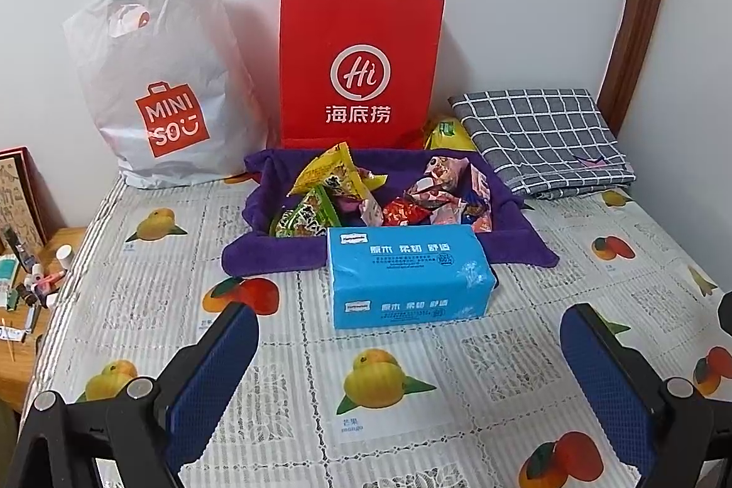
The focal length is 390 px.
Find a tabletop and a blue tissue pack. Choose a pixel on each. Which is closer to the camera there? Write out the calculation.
Tabletop: at (391, 485), depth: about 23.0 cm
Blue tissue pack: at (410, 278), depth: about 34.3 cm
Comparison: 23.0 < 34.3
Closer to the camera: tabletop
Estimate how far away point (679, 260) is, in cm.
48.3
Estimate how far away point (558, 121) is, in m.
0.708
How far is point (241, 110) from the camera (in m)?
0.492
